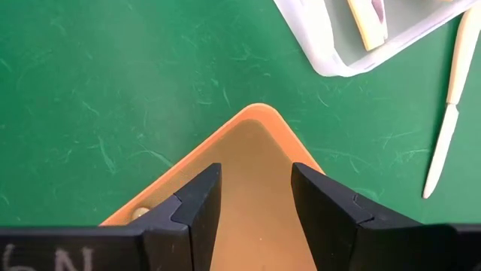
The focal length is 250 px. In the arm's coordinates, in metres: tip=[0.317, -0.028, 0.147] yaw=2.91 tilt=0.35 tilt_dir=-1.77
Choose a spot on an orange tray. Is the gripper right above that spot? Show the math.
Orange tray: at (258, 162)
Going straight down, the gripper lands at: (251, 153)
Gap right in the picture ≈ 0.009 m
Gap up in the picture ≈ -0.010 m
Picture right, in the arm's axes = (cos(yaw), sin(yaw)) = (cos(2.91), sin(2.91)) = (-0.973, 0.230)
Picture up, in the arm's axes = (-sin(yaw), cos(yaw)) = (-0.230, -0.973)
Move = gap right × picture right + gap up × picture up = 0.009 × (-0.973, 0.230) + (-0.010) × (-0.230, -0.973) = (-0.006, 0.012) m
New position = tip + move = (0.317, -0.028) + (-0.006, 0.012) = (0.311, -0.016) m
Distance to move = √((-0.006)² + 0.012²) = 0.013 m
Lined up (within 0.02 m)? 0.013 < 0.02, so yes
